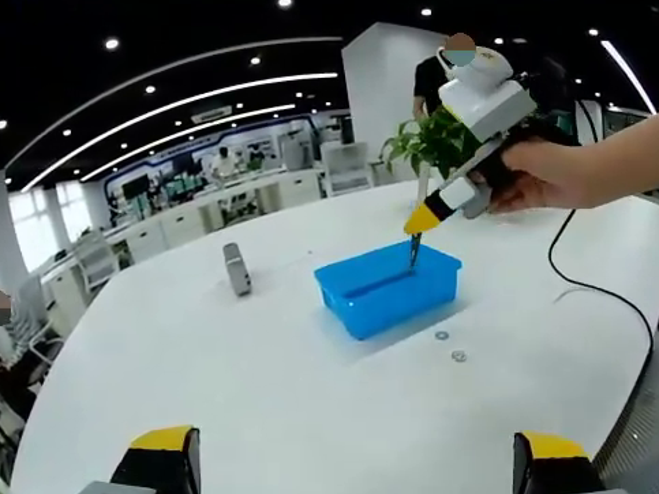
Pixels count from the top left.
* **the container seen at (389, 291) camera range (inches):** 12.1
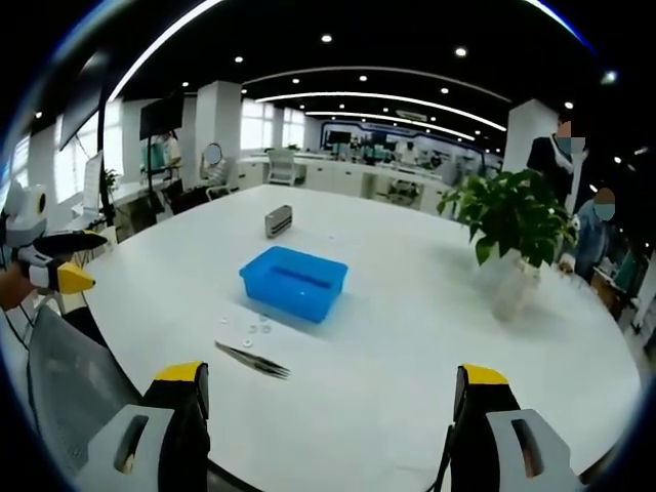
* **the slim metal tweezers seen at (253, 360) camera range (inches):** 10.6
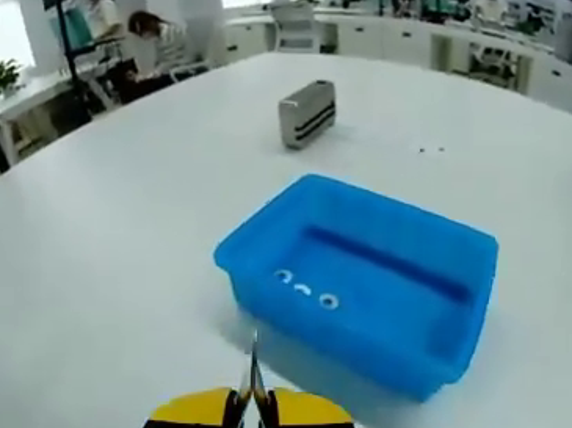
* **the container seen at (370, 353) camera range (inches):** 6.6
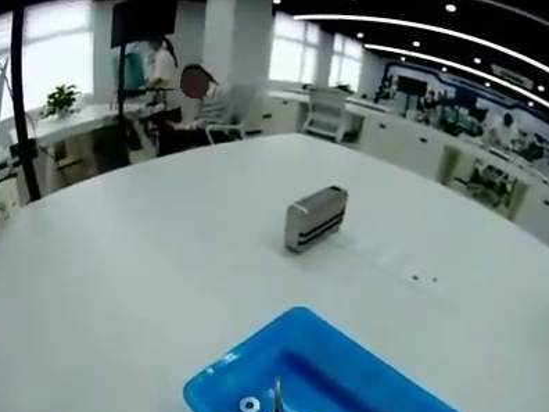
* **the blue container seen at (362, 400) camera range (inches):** 7.5
